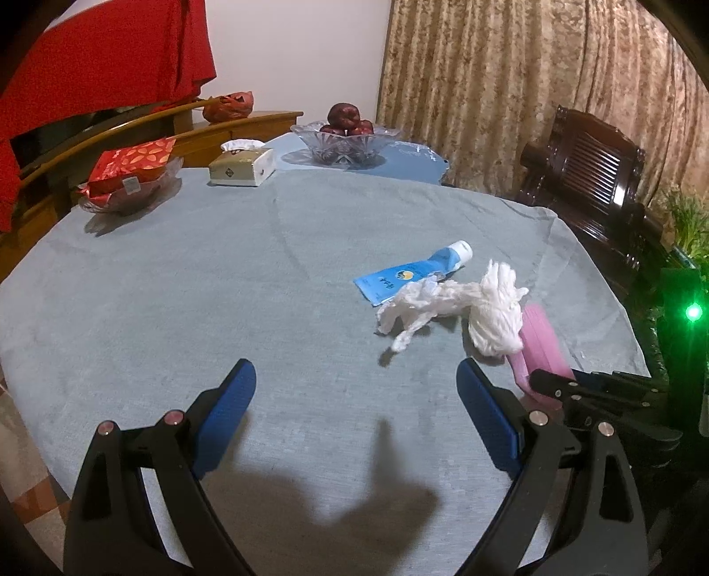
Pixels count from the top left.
With point (403, 385) set to zero depth, point (548, 135) sits at 1.15 m.
Out of point (302, 436) and point (496, 433), closest to the camera is point (496, 433).
The camera sees point (589, 307) at a depth of 0.27 m.
